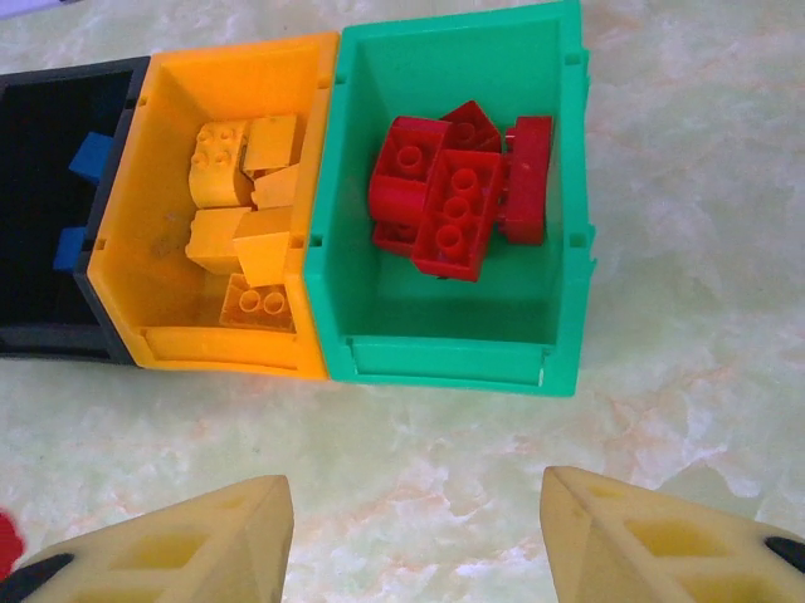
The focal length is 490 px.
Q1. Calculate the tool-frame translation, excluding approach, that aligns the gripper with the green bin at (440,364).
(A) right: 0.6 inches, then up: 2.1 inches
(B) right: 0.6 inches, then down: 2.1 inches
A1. B

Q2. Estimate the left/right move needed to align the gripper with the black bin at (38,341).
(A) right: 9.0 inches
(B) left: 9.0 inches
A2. B

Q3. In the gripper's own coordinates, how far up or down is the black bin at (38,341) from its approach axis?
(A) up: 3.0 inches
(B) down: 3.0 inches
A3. B

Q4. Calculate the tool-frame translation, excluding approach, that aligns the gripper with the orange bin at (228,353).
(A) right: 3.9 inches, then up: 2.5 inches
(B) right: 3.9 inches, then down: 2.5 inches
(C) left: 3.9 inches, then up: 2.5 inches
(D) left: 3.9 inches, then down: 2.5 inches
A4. D

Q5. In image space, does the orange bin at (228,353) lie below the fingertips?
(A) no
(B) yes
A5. A

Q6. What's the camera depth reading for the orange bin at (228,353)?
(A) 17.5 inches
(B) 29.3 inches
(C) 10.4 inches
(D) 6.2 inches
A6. C

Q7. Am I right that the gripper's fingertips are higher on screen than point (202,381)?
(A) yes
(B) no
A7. B

